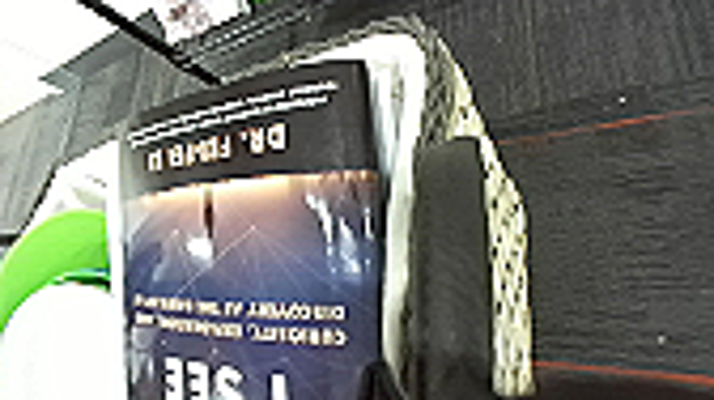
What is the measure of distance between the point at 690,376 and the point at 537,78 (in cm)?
44.4

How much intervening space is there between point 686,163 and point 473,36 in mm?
385

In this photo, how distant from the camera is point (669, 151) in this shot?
48.3cm

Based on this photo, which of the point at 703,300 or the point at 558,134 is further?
the point at 558,134

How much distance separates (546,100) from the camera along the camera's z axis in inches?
22.88

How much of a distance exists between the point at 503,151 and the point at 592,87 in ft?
0.499

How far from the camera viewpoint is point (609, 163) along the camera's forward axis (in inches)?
20.28

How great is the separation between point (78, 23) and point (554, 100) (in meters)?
1.517

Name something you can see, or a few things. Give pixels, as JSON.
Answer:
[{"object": "book", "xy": [257, 244]}]

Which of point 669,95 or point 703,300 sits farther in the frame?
point 669,95

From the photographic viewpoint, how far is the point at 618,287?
0.476 m

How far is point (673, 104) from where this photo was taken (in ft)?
1.616

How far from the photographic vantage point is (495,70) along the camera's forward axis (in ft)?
2.098

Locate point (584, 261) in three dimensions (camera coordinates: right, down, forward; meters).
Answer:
(0.323, 0.080, 0.503)

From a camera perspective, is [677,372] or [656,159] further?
[656,159]

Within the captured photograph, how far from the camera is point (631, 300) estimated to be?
0.466m

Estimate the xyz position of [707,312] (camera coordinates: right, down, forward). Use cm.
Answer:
(41.9, 12.7, 42.7)

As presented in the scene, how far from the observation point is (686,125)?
18.90 inches
